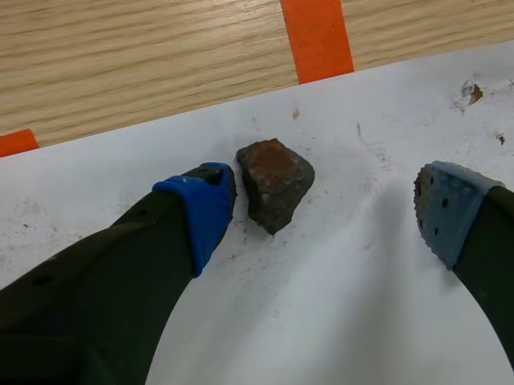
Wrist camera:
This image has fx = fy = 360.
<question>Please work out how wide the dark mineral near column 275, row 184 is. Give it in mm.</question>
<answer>24 millimetres</answer>
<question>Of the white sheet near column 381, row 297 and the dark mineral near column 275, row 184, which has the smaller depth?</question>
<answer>The dark mineral</answer>
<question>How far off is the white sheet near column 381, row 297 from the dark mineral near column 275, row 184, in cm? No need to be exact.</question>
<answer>7 centimetres</answer>
